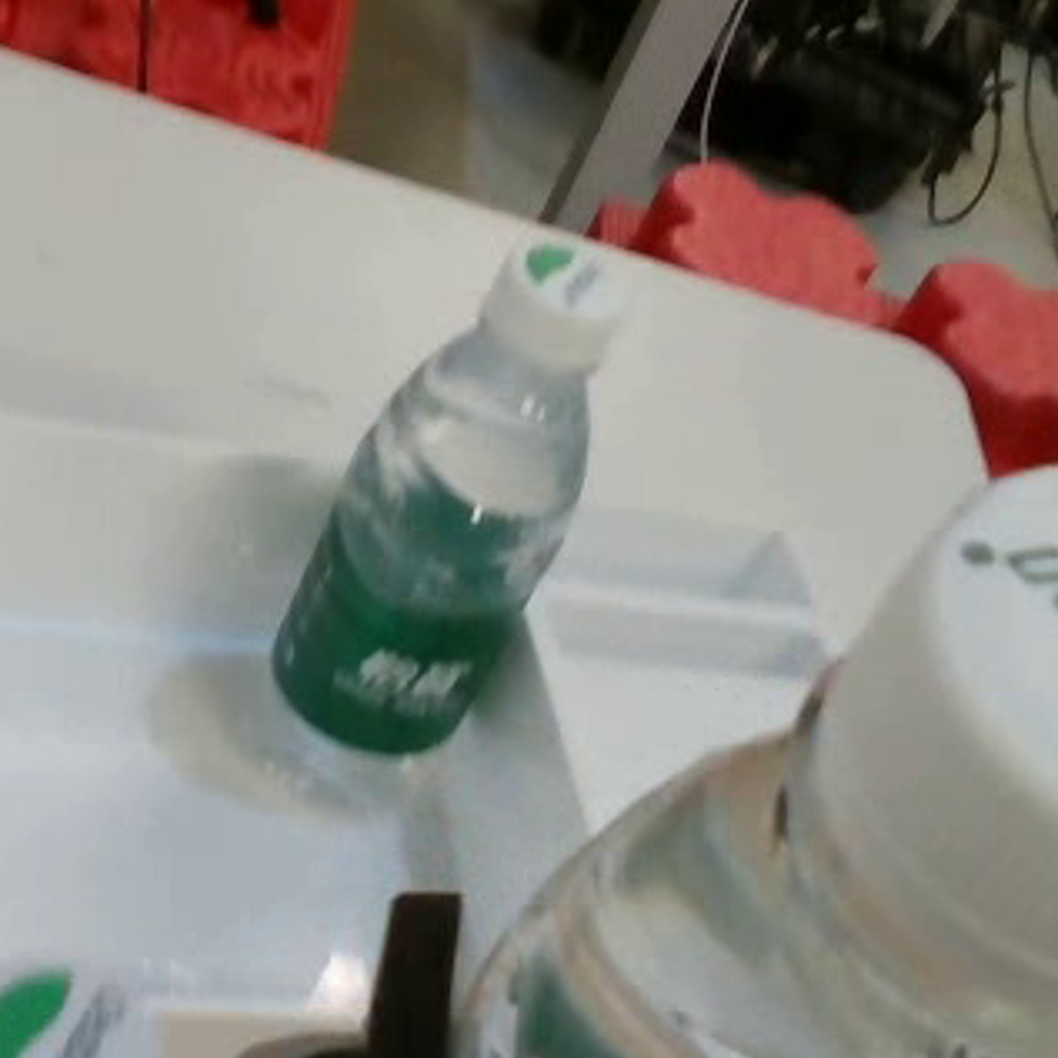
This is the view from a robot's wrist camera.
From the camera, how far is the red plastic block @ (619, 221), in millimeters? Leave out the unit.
1074

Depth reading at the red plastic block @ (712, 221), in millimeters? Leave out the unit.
1015

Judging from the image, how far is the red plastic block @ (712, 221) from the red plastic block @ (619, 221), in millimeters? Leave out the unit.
72

